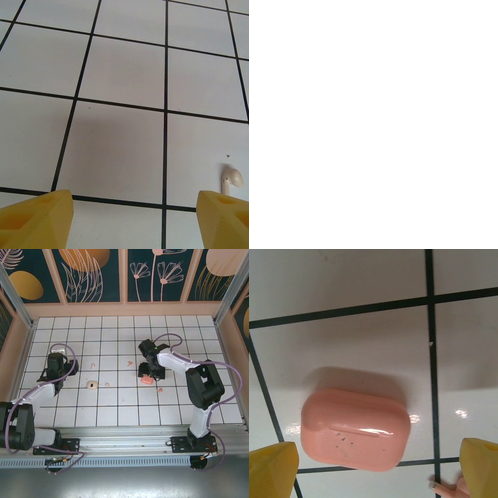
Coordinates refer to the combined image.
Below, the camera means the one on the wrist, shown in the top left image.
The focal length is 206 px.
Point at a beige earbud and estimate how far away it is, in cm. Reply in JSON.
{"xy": [231, 180], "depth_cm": 19.9}
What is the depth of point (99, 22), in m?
0.28
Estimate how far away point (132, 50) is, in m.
0.26
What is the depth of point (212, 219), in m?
0.07
